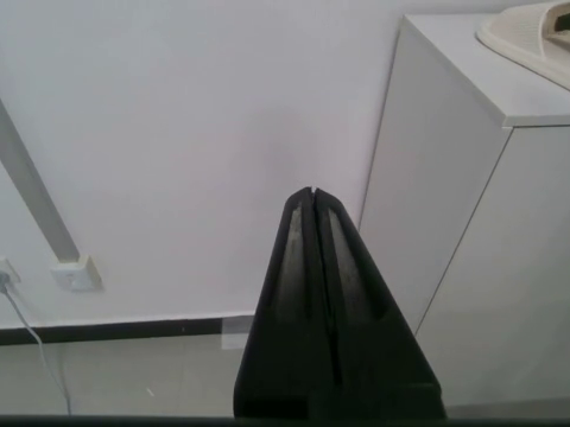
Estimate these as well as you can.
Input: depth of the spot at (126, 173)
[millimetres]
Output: 622 mm
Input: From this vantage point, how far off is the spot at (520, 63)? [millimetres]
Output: 359 mm
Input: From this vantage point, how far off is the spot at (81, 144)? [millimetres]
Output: 578 mm
